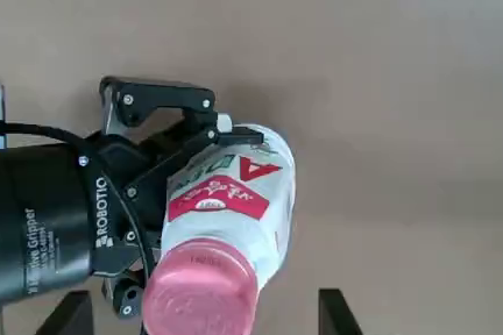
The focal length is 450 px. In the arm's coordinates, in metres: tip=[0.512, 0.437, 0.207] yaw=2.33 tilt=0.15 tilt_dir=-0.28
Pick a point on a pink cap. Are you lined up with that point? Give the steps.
Pink cap: at (202, 290)
Going straight down, the gripper lands at: (211, 290)
Error right in the image ≈ -0.004 m
Error up in the image ≈ 0.000 m
Image right, in the arm's axes = (cos(yaw), sin(yaw)) = (cos(2.33), sin(2.33)) = (-0.688, 0.725)
Image up, in the arm's axes = (-sin(yaw), cos(yaw)) = (-0.725, -0.688)
Move = error right × image right + error up × image up = -0.004 × (-0.688, 0.725) + 0.000 × (-0.725, -0.688) = (0.003, -0.003) m
Target = tip + move = (0.512, 0.437) + (0.003, -0.003) = (0.515, 0.434) m
Length of the move = √(0.003² + (-0.003)²) = 0.004 m
Lined up (within 0.02 m)? 0.004 < 0.02, so yes
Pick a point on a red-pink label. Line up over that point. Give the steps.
Red-pink label: at (220, 193)
Going straight down, the gripper lands at: (211, 290)
Error right in the image ≈ -0.005 m
Error up in the image ≈ 0.019 m
Image right, in the arm's axes = (cos(yaw), sin(yaw)) = (cos(2.33), sin(2.33)) = (-0.688, 0.725)
Image up, in the arm's axes = (-sin(yaw), cos(yaw)) = (-0.725, -0.688)
Move = error right × image right + error up × image up = -0.005 × (-0.688, 0.725) + 0.019 × (-0.725, -0.688) = (-0.010, -0.017) m
Target = tip + move = (0.512, 0.437) + (-0.010, -0.017) = (0.502, 0.420) m
Length of the move = √((-0.010)² + (-0.017)²) = 0.01972 m
Lined up to begin with (within 0.02 m)? 0.01972 < 0.02, so yes
